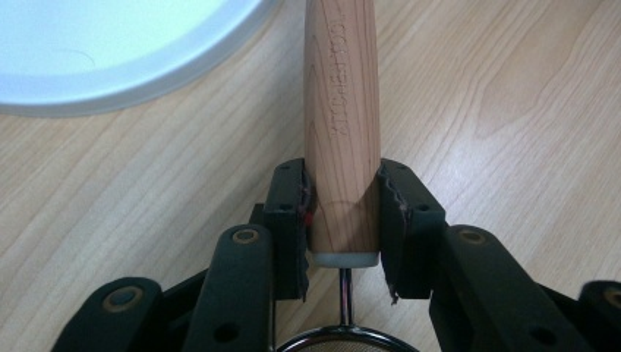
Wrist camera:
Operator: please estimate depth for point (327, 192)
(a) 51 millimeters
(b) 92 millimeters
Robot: b
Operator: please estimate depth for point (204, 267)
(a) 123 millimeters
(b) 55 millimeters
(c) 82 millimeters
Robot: a
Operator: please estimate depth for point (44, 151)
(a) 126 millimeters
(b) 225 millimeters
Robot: a
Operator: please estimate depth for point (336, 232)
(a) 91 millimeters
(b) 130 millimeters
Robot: a
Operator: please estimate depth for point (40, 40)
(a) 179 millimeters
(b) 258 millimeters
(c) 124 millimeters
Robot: c
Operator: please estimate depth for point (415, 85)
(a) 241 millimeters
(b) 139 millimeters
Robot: b
